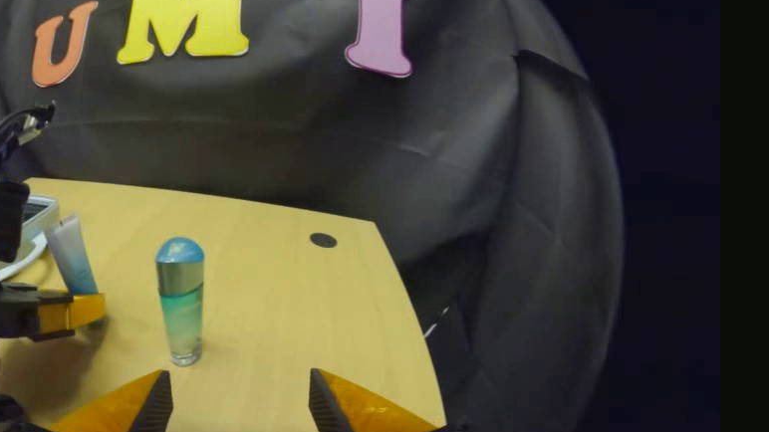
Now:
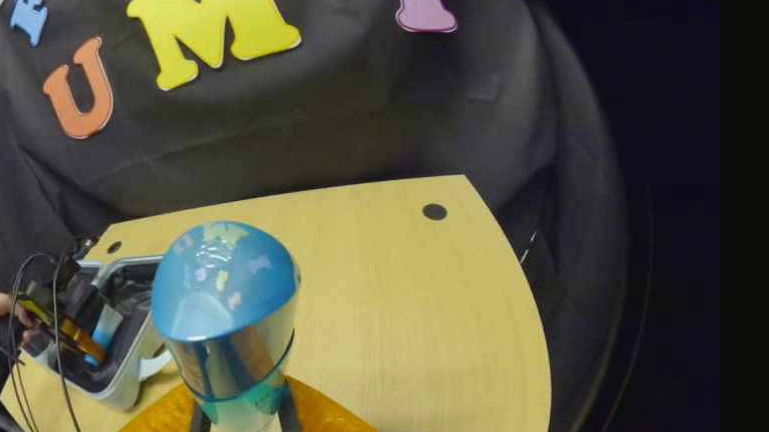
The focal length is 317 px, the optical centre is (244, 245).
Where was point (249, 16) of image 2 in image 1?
[214, 19]
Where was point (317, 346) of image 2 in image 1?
[126, 315]
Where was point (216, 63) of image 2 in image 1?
[169, 52]
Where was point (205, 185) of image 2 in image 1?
[116, 162]
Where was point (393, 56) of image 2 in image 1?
[330, 86]
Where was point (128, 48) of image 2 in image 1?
[112, 18]
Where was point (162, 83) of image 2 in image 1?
[121, 57]
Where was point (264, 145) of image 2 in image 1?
[180, 138]
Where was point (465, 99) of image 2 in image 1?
[388, 143]
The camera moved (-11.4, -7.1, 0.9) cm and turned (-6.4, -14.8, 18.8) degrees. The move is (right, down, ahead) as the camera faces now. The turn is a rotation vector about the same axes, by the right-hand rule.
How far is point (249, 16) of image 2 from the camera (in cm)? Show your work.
In image 1: (214, 19)
Lens distortion: too large to triangulate
Depth by eye ~ 46.1 cm
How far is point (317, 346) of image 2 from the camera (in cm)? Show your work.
In image 1: (126, 315)
Lens distortion: too large to triangulate
Depth by eye ~ 40.0 cm
